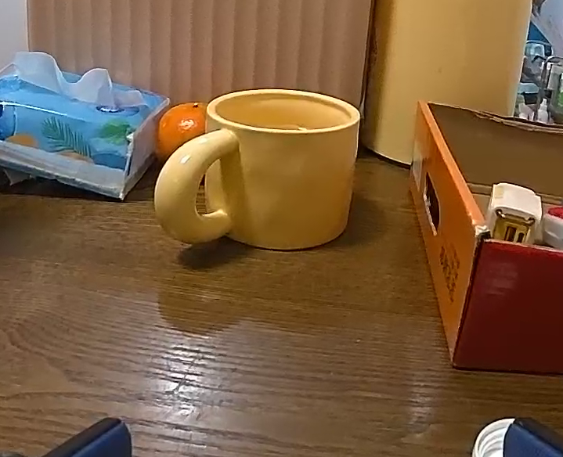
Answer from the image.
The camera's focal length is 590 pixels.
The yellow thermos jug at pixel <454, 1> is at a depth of 43.8 cm.
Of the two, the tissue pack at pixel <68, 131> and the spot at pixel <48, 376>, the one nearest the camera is the spot at pixel <48, 376>.
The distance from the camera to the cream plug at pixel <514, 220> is 33.7 cm.
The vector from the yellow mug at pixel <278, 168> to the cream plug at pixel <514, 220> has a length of 14.5 cm.
